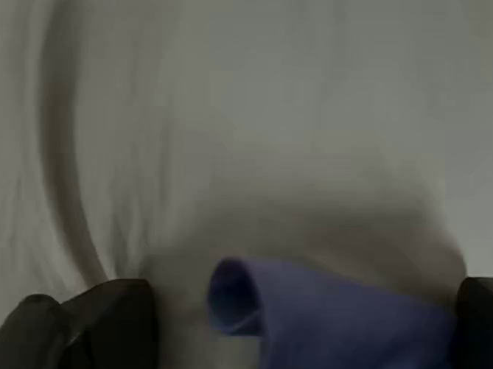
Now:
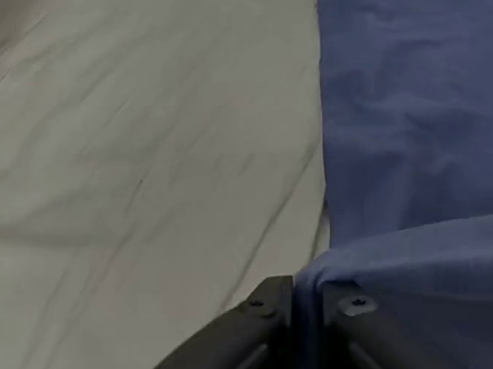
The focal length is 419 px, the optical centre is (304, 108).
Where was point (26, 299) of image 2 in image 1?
out of view
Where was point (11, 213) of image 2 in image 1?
out of view
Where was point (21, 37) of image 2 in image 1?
out of view
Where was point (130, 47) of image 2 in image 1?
out of view
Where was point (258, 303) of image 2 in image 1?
on the gripper
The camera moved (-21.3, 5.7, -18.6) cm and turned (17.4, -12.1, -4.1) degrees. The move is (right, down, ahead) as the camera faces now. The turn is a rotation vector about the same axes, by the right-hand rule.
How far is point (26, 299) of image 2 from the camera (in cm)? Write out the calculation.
Match in image 1: out of view, so can't triangulate
Depth by eye ≈ 19.3 cm
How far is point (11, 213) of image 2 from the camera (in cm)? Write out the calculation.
Match in image 1: out of view, so can't triangulate
Depth by eye ≈ 22.8 cm
